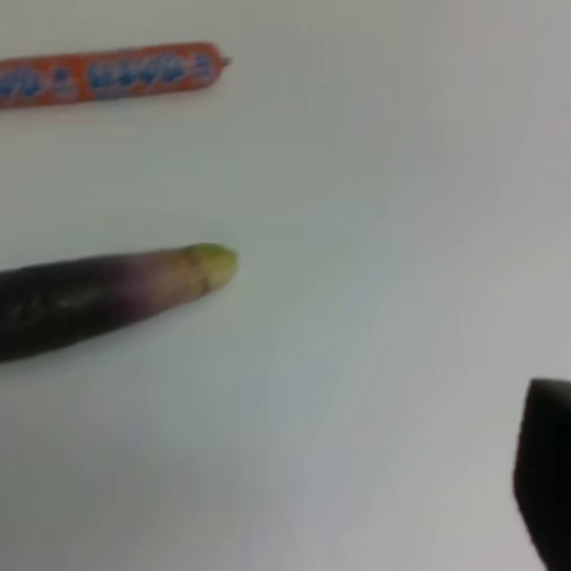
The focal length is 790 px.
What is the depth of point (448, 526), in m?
0.372
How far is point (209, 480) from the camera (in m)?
0.385
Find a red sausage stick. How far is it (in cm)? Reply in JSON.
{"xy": [86, 75], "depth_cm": 50.5}
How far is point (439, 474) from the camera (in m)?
0.386
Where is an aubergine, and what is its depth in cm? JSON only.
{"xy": [81, 302], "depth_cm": 40.0}
